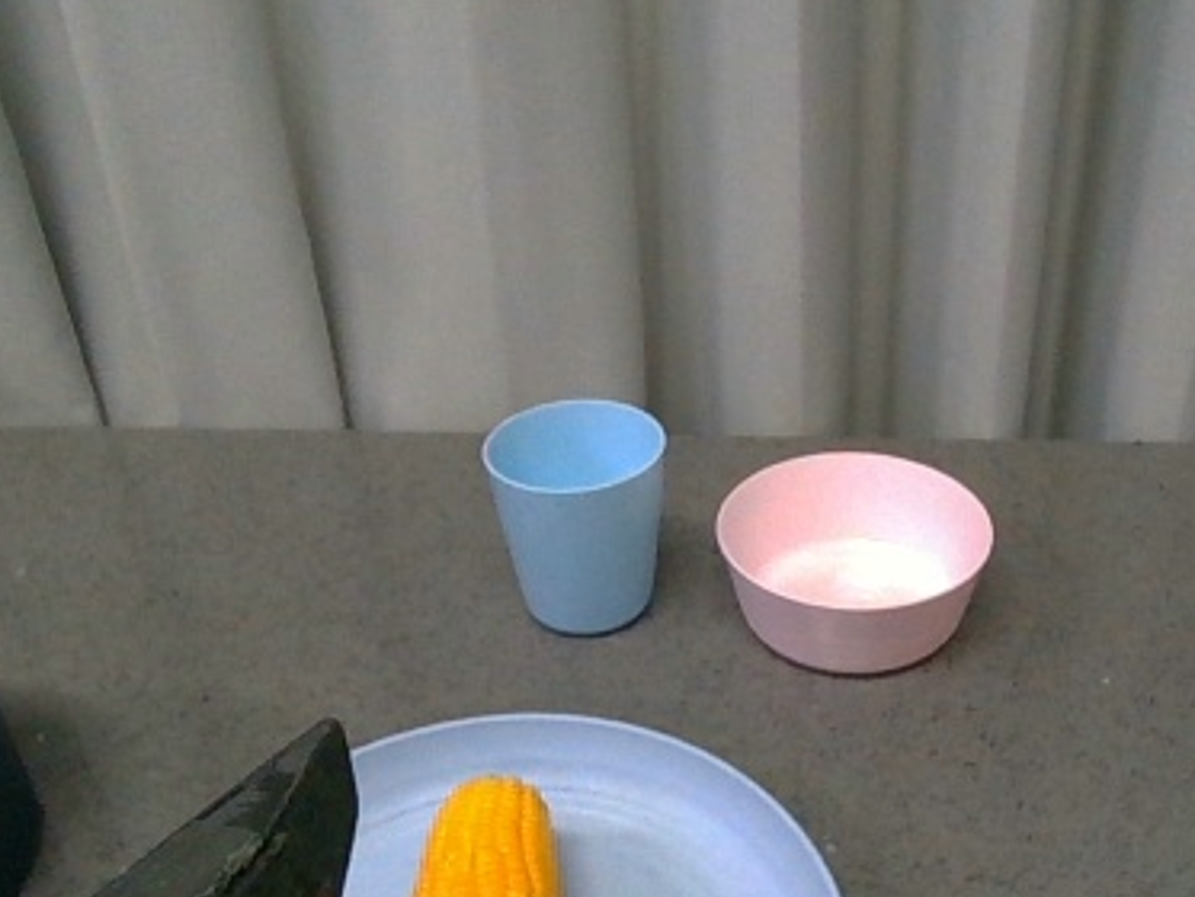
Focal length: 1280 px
**8.8 cm: is the pale blue cup at (578,510) wider than that?**
No

**distance from the pale blue cup at (578,510) to the pink bowl at (850,559)? Answer in a sentence.**
It's about 15.0 cm.

**The pale blue cup at (578,510) or the pink bowl at (850,559), farther from camera? Tell me briefly.**
Probably the pink bowl.

